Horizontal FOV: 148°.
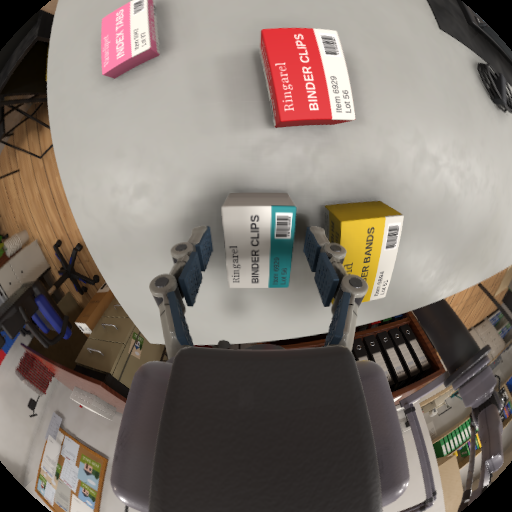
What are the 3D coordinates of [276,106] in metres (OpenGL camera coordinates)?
(0.012, 0.090, -0.095)

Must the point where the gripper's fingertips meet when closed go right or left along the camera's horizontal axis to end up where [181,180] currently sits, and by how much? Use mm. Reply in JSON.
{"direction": "left", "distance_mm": 66}

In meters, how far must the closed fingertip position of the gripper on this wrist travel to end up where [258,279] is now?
0.030

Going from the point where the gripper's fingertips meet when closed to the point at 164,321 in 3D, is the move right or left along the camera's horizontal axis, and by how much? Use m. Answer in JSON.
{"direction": "left", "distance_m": 0.044}

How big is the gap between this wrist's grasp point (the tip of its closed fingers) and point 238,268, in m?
0.024

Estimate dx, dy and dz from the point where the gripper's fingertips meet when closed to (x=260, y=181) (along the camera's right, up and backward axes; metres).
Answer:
(0.002, 0.055, -0.015)

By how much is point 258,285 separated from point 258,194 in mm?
73

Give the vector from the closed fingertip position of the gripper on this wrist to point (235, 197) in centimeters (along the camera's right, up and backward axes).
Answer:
(-1.7, 3.8, -0.5)

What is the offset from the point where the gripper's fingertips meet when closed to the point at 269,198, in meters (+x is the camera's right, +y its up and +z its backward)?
(0.008, 0.037, -0.002)

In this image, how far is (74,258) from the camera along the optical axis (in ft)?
3.315

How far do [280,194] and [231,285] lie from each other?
8.4cm

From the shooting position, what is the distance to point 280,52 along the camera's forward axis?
0.236ft

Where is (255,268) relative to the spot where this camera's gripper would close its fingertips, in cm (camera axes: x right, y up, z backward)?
(-0.2, -1.5, -1.1)

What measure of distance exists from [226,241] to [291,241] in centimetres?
4.6

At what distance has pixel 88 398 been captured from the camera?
0.668 meters

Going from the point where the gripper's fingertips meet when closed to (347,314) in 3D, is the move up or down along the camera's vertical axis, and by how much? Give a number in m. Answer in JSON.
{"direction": "down", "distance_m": 0.031}

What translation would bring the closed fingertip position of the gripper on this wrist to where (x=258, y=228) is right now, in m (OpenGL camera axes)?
(0.000, 0.013, 0.006)

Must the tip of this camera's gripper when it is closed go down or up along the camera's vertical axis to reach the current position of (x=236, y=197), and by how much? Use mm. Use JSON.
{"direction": "up", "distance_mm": 38}

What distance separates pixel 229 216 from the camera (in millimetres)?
129

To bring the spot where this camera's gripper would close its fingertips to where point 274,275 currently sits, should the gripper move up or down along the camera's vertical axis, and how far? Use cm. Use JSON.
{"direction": "down", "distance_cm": 2.1}
